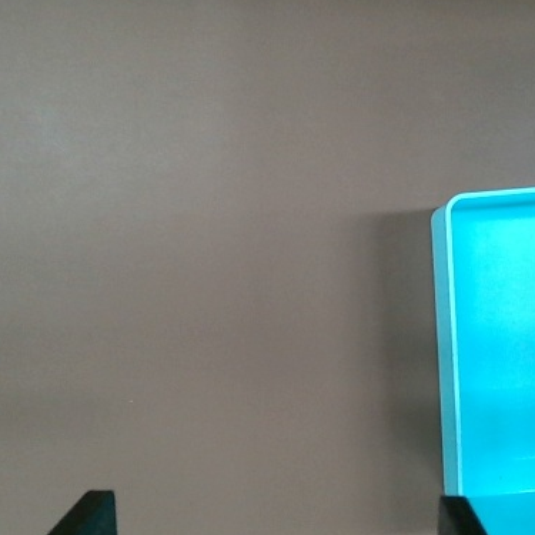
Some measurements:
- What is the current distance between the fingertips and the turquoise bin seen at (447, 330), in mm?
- 345 mm
